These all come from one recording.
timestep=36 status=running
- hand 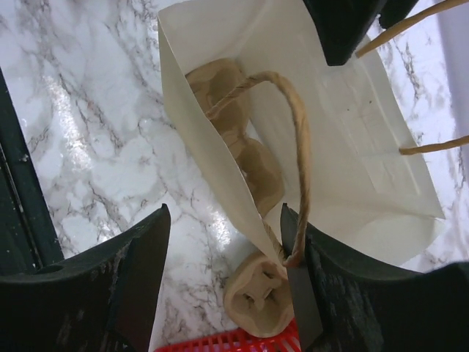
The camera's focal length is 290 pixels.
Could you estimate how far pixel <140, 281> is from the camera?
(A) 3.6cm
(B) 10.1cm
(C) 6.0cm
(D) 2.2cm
B
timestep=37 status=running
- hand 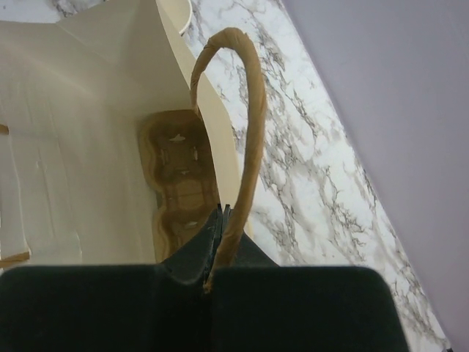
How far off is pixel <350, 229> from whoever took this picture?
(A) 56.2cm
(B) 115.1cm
A
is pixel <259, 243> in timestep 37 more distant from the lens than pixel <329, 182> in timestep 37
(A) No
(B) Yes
A
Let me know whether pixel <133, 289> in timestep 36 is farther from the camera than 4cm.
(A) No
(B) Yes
B
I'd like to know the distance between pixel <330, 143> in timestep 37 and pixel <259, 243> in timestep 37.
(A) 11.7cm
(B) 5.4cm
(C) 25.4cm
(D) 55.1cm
C
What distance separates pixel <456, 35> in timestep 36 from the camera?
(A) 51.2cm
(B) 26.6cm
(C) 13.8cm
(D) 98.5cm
A
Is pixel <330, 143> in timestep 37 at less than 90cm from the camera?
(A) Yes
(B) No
A
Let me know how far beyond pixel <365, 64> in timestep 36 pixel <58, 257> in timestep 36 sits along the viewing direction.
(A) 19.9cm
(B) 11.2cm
A
